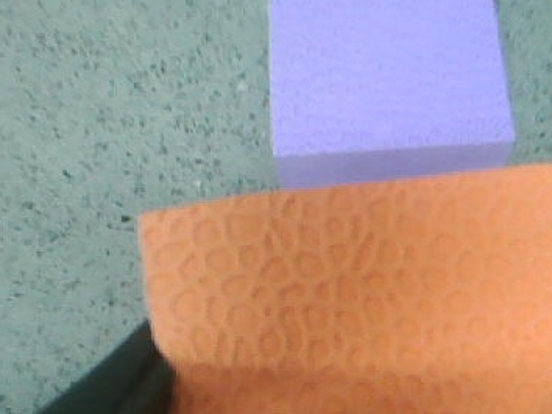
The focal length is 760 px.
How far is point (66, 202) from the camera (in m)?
0.25
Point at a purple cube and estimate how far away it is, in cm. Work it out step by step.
Location: (387, 57)
Edge pixels: (270, 74), (501, 56)
Apparent size = sqrt((501 - 270)**2 + (74 - 56)**2) = 232 px
Actual size ~ 6.0 cm
Depth = focal length * actual size / apparent size = 760 * 6.0 / 232 = 19.7 cm
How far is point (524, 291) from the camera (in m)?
0.10
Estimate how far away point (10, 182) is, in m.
0.25
